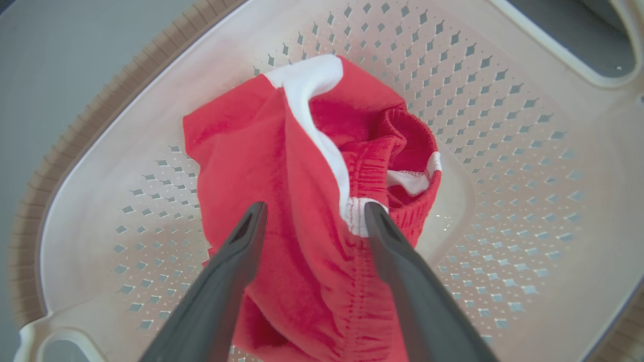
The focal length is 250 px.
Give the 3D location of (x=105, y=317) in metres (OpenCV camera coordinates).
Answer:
(-0.130, 0.086, 0.142)

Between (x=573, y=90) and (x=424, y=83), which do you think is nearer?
(x=573, y=90)

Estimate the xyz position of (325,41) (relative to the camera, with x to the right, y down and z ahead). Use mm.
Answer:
(3, -100, 183)

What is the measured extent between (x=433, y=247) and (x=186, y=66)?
25.5 centimetres

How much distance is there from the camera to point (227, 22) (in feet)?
0.410

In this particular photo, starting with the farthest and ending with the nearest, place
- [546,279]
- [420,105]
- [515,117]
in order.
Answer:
[420,105] > [515,117] > [546,279]

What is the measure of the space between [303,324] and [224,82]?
14.6cm

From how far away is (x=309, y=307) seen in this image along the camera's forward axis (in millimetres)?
112

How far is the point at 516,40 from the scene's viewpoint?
13.0 centimetres

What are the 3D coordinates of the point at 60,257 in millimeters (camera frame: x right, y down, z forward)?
(-144, 46, 128)

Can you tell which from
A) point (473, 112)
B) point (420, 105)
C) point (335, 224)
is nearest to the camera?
point (335, 224)

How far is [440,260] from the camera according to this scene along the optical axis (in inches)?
9.15

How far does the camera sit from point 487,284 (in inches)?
6.68

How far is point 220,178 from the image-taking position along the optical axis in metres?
0.129

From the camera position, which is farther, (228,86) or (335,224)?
(228,86)

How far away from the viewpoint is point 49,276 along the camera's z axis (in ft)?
0.403

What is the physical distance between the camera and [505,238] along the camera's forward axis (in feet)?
0.597

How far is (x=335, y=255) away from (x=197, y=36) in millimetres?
124

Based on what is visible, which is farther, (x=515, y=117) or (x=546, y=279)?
(x=515, y=117)

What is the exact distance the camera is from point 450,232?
24.4 cm

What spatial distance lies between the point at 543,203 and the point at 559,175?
22mm

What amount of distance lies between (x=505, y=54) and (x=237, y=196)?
0.560ft

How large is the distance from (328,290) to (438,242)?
183mm
